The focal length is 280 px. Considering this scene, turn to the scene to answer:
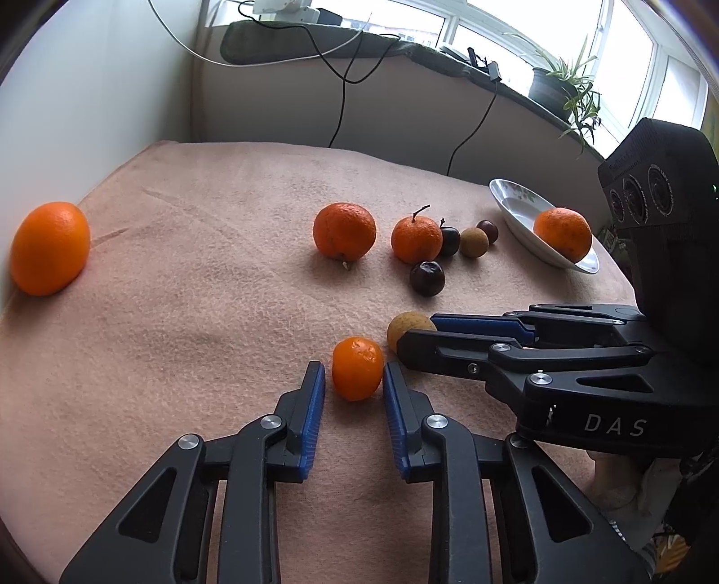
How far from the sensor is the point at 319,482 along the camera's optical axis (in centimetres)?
9.1

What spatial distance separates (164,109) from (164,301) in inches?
13.96

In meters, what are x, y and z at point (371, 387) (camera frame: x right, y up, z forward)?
(0.007, -0.038, 0.114)

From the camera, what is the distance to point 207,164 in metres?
0.242

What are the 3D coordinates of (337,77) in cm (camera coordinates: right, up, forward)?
(-2.8, 36.2, 34.4)

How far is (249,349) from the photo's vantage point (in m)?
0.125

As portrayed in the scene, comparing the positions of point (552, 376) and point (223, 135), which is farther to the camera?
point (223, 135)

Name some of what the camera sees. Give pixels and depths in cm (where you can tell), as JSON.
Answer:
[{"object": "white floral dish", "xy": [517, 202], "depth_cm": 32.2}, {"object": "lone orange", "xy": [50, 247]}, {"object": "small mandarin", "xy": [357, 368], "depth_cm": 11.2}, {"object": "pinkish blanket", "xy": [188, 278], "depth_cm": 14.4}]

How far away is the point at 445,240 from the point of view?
200mm

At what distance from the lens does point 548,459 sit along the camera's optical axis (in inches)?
2.11

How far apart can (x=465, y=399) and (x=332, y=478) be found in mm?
79

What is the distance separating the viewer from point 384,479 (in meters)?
0.096

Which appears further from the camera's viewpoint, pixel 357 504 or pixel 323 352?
pixel 323 352

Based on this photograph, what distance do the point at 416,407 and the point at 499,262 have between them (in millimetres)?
198

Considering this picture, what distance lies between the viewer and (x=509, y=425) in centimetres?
12.3

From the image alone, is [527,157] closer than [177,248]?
No

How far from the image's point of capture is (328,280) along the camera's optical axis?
0.550 ft

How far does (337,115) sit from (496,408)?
47.0cm
